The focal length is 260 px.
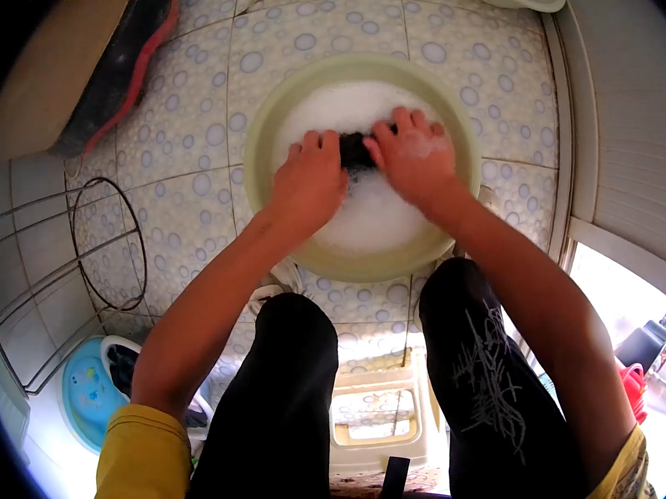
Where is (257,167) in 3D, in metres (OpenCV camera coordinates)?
(-0.096, -0.102, 0.303)

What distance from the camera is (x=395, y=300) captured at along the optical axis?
0.448m

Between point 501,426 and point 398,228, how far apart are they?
27.0 cm

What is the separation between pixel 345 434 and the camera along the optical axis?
1.815ft

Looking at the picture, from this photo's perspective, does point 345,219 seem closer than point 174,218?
Yes

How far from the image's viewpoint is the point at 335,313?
46.4cm

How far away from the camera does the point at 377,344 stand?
47.9 centimetres

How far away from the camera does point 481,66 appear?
0.298 m

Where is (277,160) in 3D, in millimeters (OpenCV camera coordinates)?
(-75, -118, 321)

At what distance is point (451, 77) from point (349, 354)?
1.819 ft

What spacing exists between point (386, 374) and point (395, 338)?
0.250ft

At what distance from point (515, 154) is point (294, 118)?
0.373 meters

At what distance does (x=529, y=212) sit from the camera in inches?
14.88

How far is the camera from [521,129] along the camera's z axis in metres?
0.328

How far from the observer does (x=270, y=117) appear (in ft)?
0.921

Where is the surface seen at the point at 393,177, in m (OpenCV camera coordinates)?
(0.073, -0.088, 0.298)

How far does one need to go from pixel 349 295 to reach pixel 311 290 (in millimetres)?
69

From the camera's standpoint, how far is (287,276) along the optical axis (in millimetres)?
404

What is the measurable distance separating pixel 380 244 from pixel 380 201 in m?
0.061
